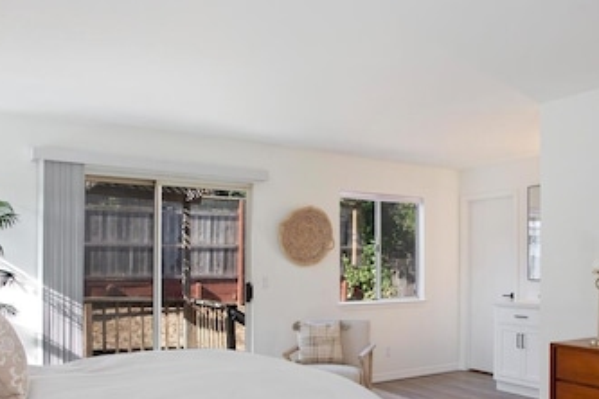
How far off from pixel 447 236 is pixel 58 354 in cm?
434

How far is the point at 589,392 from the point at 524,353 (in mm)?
2251

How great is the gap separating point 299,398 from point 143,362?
3.27 feet

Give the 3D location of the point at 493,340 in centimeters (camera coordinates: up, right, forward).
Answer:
(-156, 215, 594)

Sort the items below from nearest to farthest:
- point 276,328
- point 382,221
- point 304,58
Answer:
point 304,58, point 276,328, point 382,221

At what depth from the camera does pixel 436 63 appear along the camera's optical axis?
3.28m

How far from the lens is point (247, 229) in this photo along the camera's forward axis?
5.41m

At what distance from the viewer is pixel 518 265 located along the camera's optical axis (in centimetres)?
594

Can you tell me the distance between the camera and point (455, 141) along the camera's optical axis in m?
5.23

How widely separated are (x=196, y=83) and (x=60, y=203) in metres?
1.62

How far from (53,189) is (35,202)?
0.18 meters

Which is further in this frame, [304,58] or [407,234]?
[407,234]

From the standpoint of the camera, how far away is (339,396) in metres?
2.05

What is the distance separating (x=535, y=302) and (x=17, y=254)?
4603 mm

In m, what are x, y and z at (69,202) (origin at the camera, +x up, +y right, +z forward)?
(-0.04, -1.78, 4.54)

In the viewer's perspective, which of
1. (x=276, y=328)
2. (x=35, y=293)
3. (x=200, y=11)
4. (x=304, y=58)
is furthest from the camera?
(x=276, y=328)

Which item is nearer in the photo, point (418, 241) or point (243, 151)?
point (243, 151)

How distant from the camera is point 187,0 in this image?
264 cm

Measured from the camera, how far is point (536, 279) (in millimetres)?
5734

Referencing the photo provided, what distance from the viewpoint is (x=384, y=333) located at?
6.03 meters

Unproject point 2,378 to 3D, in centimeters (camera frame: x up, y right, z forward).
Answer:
(-60, -98, 187)

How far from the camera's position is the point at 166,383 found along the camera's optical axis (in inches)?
86.1

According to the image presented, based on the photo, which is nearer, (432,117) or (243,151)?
(432,117)
